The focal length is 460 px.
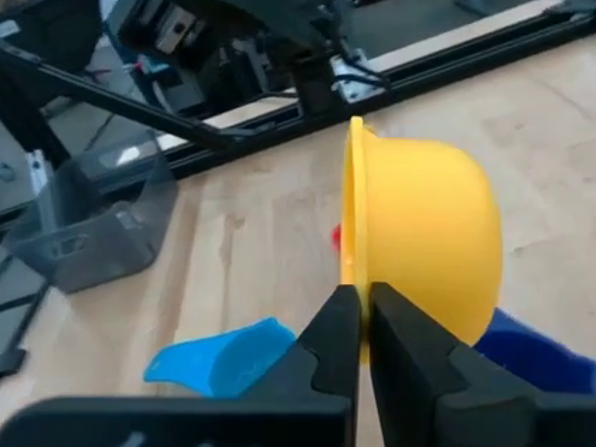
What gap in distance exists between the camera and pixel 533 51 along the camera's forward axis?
551 millimetres

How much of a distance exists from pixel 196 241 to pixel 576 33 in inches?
20.27

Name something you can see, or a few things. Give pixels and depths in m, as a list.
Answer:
- dark blue cup (535,350): 0.216 m

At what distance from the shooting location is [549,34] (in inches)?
21.35

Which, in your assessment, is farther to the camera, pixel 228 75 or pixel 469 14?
pixel 469 14

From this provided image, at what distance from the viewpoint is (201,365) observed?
309 mm

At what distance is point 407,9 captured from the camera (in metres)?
3.490

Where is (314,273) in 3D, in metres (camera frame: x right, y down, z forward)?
(0.015, 0.043, 0.390)

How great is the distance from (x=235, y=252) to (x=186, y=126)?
0.720ft

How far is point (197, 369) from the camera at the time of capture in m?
0.309

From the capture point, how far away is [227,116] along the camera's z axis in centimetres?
73.8

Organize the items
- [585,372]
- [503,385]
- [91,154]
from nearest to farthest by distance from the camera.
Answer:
1. [503,385]
2. [585,372]
3. [91,154]

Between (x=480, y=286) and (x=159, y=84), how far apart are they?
8.977 feet

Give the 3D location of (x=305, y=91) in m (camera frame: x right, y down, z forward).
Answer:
(0.009, -0.167, 0.578)

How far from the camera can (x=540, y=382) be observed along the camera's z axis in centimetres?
22.0

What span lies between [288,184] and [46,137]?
32.4 centimetres

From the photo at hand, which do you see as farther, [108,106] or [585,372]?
[108,106]

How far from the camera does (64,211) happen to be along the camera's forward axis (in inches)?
22.47
